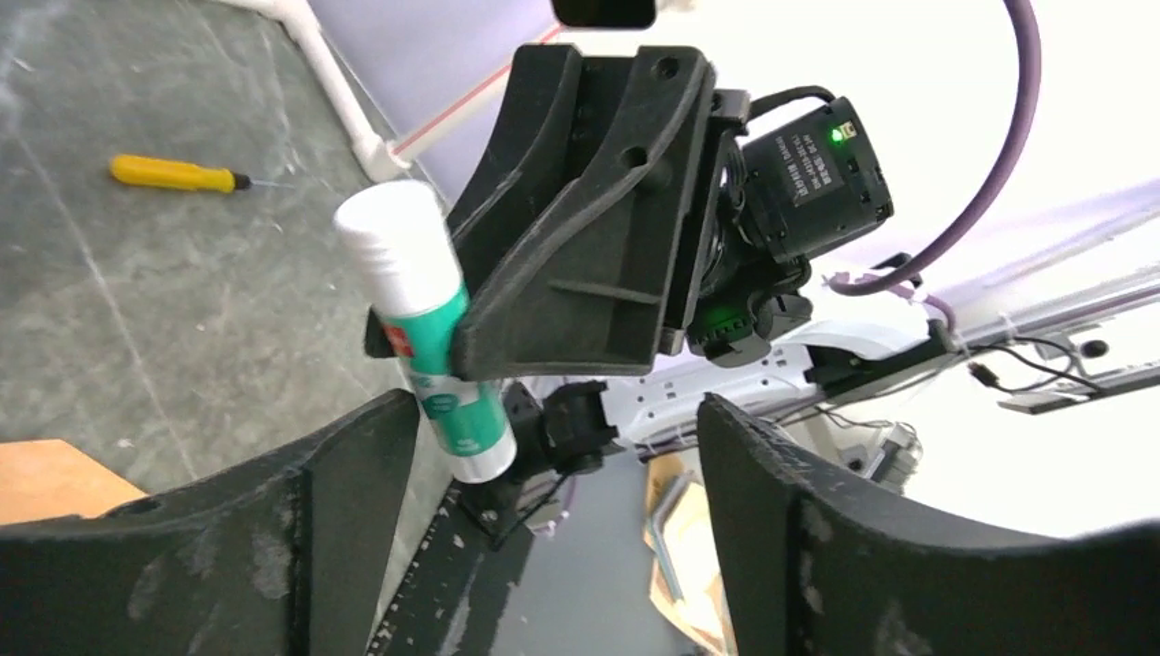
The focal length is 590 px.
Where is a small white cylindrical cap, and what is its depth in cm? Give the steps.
Pixel: (389, 219)
Endpoints: (375, 186), (431, 309)
Size in pixels = √((431 - 375)² + (309 - 186)²) = 135 px
True size ≈ 2.6 cm
Distance from the camera = focal length · true size / size in pixels = 590 · 2.6 / 135 = 11.4 cm
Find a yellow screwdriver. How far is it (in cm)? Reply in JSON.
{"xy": [142, 171], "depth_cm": 41.8}
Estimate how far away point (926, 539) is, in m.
0.06
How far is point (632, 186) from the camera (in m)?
0.16
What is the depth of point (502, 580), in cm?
58.5
